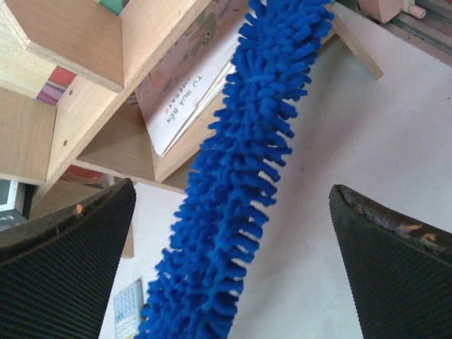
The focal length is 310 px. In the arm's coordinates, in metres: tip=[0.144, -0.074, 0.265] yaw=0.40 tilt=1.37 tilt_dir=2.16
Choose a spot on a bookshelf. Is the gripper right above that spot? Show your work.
Bookshelf: pixel (50, 22)
Where the gripper would land: (399, 246)
Gap right in the picture ≈ -0.176 m
Gap up in the picture ≈ 0.181 m
Picture right, in the arm's axes = (cos(yaw), sin(yaw)) = (cos(0.40), sin(0.40)) = (0.921, 0.389)
Picture up, in the arm's axes = (-sin(yaw), cos(yaw)) = (-0.389, 0.921)
Move = gap right * picture right + gap up * picture up = -0.176 * (0.921, 0.389) + 0.181 * (-0.389, 0.921) = (-0.233, 0.098) m
Goal = tip + move = (0.144, -0.074) + (-0.233, 0.098) = (-0.089, 0.024) m
Length of the move = sqrt((-0.233)^2 + 0.098^2) = 0.253 m
Lined up (within 0.02 m)? 0.253 >= 0.02, so no
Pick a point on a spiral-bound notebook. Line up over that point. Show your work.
Spiral-bound notebook: pixel (187, 79)
Where the gripper would land: (399, 246)
Gap right in the picture ≈ -0.196 m
Gap up in the picture ≈ 0.229 m
Picture right, in the arm's axes = (cos(yaw), sin(yaw)) = (cos(0.40), sin(0.40)) = (0.921, 0.389)
Picture up, in the arm's axes = (-sin(yaw), cos(yaw)) = (-0.389, 0.921)
Move = gap right * picture right + gap up * picture up = -0.196 * (0.921, 0.389) + 0.229 * (-0.389, 0.921) = (-0.270, 0.135) m
Goal = tip + move = (0.144, -0.074) + (-0.270, 0.135) = (-0.126, 0.061) m
Length of the move = sqrt((-0.270)^2 + 0.135^2) = 0.302 m
Lined up to begin with (within 0.02 m)? 0.302 >= 0.02, so no
